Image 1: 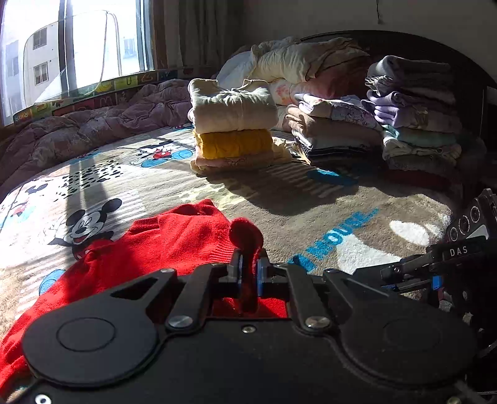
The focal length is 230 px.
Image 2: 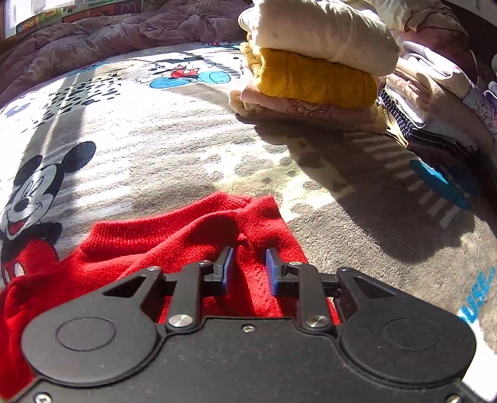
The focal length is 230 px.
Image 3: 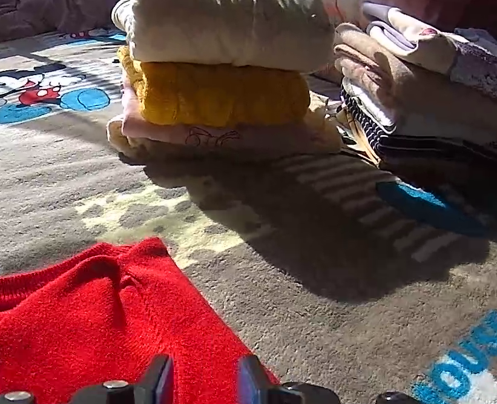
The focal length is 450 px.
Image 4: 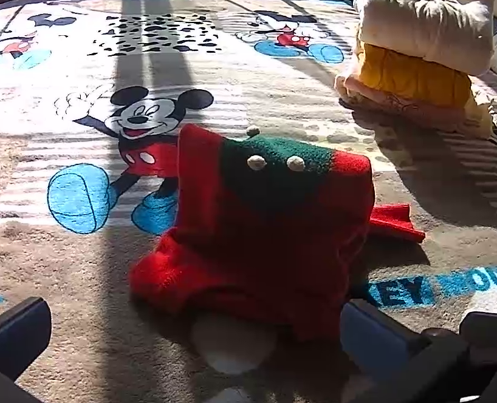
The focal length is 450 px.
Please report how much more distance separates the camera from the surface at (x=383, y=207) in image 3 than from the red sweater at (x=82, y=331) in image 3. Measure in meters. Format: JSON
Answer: {"value_m": 0.214}
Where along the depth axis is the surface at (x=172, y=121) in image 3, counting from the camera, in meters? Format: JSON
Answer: {"value_m": 0.447}
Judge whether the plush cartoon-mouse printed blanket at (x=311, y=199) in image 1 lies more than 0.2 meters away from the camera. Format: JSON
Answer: {"value": true}
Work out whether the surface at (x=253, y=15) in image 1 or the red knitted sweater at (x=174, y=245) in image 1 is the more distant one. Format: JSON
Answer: {"value": "surface at (x=253, y=15) in image 1"}
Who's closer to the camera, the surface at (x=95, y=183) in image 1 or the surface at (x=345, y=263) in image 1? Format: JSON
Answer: {"value": "surface at (x=345, y=263) in image 1"}
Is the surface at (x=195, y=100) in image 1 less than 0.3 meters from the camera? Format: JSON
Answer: {"value": false}
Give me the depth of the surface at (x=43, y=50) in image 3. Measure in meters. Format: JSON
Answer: {"value_m": 0.969}
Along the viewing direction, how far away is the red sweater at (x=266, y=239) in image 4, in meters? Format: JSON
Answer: {"value_m": 0.390}
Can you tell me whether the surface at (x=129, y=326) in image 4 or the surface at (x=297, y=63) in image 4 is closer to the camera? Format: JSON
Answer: {"value": "surface at (x=129, y=326) in image 4"}
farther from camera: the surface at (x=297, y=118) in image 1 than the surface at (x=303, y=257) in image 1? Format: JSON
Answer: {"value": true}
